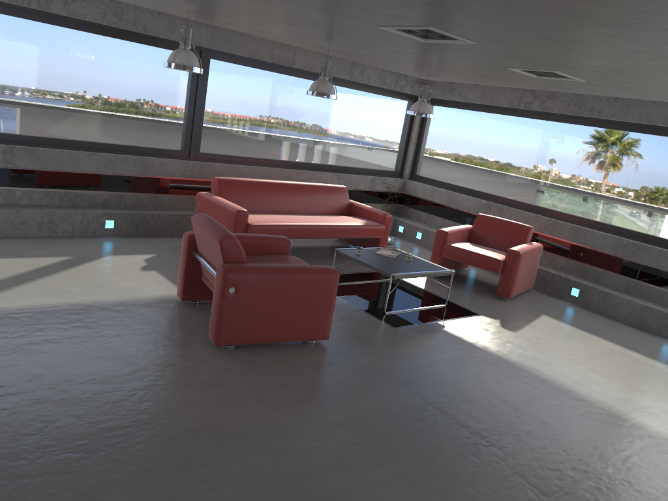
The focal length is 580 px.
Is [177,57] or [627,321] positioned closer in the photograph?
[177,57]

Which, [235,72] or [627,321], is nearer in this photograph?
[627,321]

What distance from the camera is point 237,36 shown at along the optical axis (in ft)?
25.5

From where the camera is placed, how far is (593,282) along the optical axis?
7.89 meters

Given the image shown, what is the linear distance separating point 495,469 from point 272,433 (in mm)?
1380

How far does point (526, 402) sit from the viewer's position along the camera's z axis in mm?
4543

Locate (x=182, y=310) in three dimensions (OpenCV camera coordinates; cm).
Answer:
(-136, 54, 517)

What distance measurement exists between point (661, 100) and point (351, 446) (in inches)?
203

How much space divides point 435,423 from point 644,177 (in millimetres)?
5434

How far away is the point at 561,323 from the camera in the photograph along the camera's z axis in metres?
6.77

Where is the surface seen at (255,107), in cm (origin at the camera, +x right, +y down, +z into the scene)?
(-115, -209, 843)

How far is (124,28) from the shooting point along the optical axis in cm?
686

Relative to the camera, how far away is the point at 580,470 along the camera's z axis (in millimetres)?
3691

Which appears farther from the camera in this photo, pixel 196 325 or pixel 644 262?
pixel 644 262

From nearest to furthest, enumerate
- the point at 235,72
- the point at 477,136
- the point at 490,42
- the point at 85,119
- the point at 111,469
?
1. the point at 111,469
2. the point at 490,42
3. the point at 85,119
4. the point at 235,72
5. the point at 477,136

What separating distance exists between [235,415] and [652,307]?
5.66 m

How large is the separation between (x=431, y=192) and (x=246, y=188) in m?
3.84

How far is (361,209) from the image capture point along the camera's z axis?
28.2ft

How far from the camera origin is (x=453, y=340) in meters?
5.62

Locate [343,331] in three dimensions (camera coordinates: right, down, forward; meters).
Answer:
(0.09, 0.75, 5.36)

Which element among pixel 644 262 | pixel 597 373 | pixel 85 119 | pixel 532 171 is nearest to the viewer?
pixel 597 373

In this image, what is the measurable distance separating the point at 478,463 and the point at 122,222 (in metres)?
5.32

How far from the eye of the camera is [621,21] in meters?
3.04
